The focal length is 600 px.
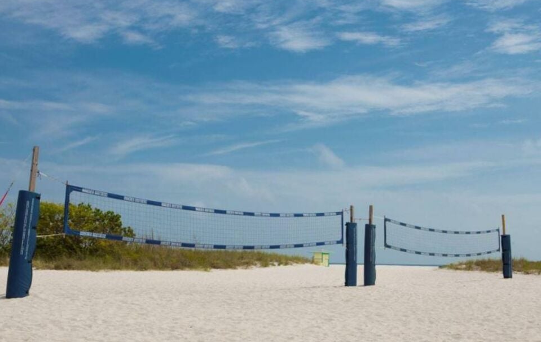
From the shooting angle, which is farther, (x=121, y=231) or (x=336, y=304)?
(x=121, y=231)

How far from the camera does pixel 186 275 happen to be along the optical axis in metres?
15.5

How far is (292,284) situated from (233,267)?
18.5 feet

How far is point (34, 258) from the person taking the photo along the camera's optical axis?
17.8 m

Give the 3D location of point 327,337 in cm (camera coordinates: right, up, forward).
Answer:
(60, -175, 631)

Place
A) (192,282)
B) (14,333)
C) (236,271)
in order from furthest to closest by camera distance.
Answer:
(236,271) → (192,282) → (14,333)

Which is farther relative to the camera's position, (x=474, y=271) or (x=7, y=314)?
(x=474, y=271)

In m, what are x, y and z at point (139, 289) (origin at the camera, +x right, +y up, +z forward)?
(-2.39, -2.15, 10.91)

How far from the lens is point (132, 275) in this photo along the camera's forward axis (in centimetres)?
1496

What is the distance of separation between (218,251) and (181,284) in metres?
7.56

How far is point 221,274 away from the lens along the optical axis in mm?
15990

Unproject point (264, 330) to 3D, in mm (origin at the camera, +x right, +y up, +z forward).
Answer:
(-69, -1757, 6623)

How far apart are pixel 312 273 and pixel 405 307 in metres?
8.66

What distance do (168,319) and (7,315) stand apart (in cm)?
189

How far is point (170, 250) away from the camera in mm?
18665

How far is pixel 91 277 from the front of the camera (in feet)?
45.1

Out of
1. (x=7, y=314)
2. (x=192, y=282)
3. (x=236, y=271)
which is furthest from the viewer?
(x=236, y=271)

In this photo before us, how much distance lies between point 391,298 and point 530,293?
3521 millimetres

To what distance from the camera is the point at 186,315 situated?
7579mm

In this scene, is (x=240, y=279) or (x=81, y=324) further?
(x=240, y=279)

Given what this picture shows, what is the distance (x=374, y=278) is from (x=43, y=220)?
11.4 meters

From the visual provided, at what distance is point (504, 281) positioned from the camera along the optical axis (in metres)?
15.1

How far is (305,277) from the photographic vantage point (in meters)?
15.4
